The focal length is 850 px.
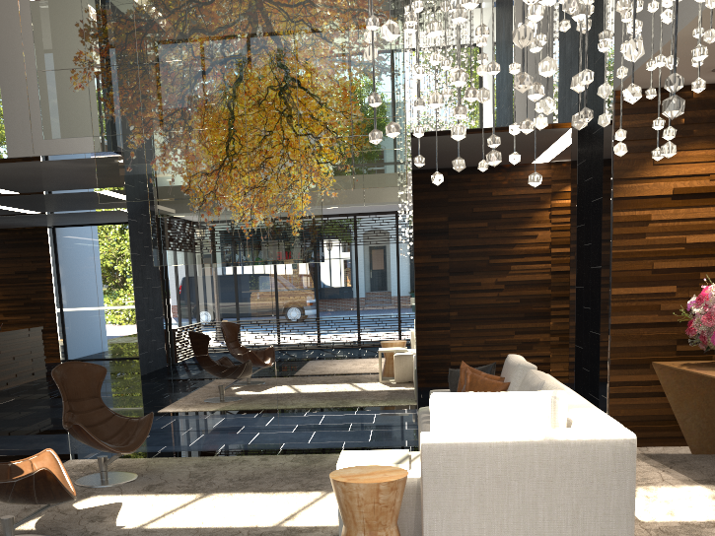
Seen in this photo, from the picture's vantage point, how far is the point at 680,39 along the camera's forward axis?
18.3 ft

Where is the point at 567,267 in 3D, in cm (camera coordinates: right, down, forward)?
(268, 2, 1123)

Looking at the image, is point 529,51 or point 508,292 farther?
point 508,292

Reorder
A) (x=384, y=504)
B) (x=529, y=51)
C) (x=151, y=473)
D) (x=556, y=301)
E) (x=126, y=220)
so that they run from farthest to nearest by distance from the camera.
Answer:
1. (x=126, y=220)
2. (x=556, y=301)
3. (x=529, y=51)
4. (x=151, y=473)
5. (x=384, y=504)

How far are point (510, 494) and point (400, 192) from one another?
4735 millimetres

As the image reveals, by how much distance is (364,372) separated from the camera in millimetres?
8452

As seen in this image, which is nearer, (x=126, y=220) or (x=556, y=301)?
(x=556, y=301)

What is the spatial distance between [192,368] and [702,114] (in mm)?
5037

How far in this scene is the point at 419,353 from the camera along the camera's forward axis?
1134 centimetres

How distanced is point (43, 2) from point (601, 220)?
5.05 m

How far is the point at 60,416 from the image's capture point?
991cm

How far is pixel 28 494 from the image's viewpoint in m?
4.49

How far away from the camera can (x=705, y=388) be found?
6.58 meters

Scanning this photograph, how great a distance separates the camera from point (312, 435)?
808 cm

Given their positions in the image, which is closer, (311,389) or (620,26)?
(620,26)

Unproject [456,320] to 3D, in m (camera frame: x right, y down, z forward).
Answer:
(1.29, 0.70, 11.31)

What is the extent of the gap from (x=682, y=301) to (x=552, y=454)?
3.35 m

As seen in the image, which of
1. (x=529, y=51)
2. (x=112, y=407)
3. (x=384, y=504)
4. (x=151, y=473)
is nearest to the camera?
(x=384, y=504)

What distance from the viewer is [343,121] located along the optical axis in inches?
298

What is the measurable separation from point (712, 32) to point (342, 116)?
529 centimetres

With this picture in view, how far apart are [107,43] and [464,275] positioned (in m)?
5.46

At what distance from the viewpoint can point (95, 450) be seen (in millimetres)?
7650

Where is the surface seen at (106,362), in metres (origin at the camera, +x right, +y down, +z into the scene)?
(-5.17, 1.90, 17.24)
